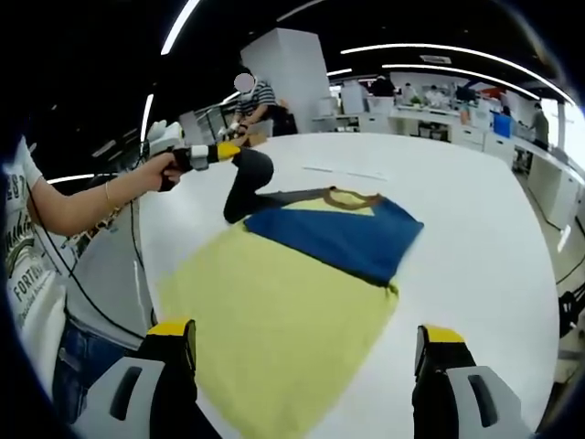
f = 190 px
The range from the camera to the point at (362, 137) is 88.9 centimeters.
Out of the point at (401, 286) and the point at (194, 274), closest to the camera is the point at (401, 286).
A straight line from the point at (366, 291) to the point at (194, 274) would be 29.2 centimeters long.
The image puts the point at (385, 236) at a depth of 28.5 centimeters.
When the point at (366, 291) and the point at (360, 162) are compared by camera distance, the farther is the point at (360, 162).
